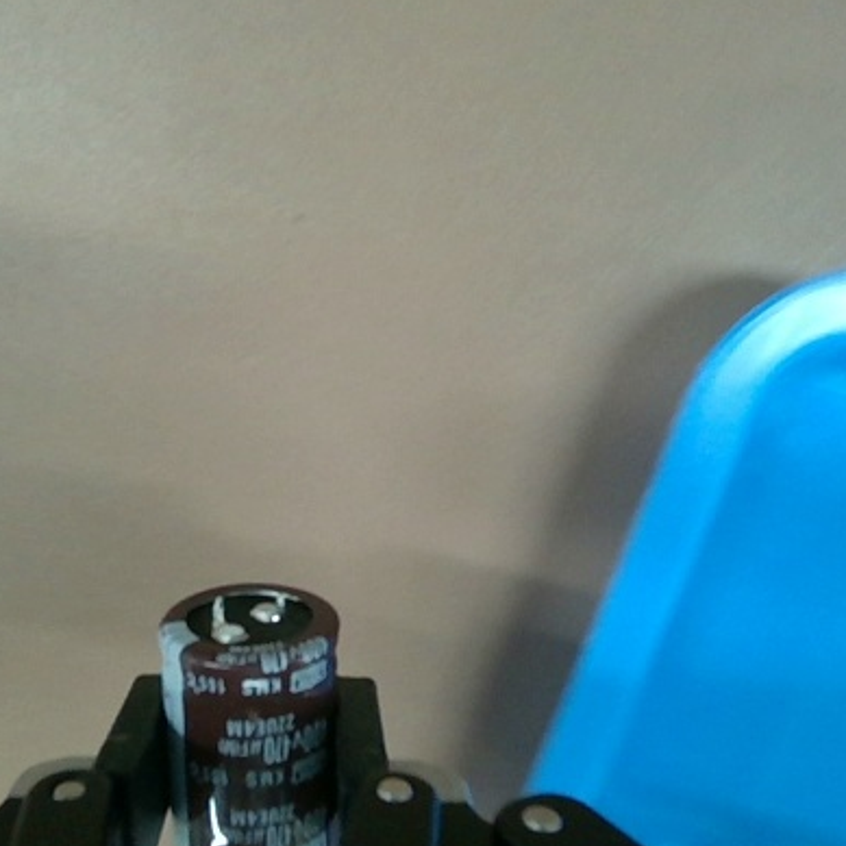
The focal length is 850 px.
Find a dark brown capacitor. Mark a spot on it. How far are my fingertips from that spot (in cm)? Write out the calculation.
Where the fingertips would meet: pixel (252, 754), depth ≈ 16.4 cm
Dark brown capacitor: pixel (249, 690), depth ≈ 12.8 cm
Ahead = object depth - fingertip depth = 12.8 - 16.4 = -3.6 cm
Right of the fingertips ≈ 0.2 cm
Down from the fingertips ≈ -2.3 cm
Distance = √(ahead² + right² + down²) = √((-3.6)² + 0.2² + (-2.3)²) = 4.3 cm
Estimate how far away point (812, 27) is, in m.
0.197
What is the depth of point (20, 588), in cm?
25.1
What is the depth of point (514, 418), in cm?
22.3
